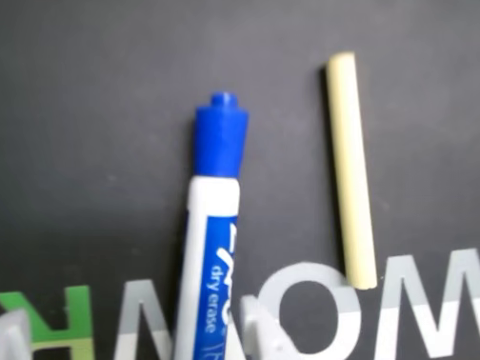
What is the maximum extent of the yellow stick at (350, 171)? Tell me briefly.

Maybe 7.9 cm.

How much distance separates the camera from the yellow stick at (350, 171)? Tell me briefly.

It's roughly 11.2 cm from the lens.

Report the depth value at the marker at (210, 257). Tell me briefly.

Its depth is about 10.2 cm.

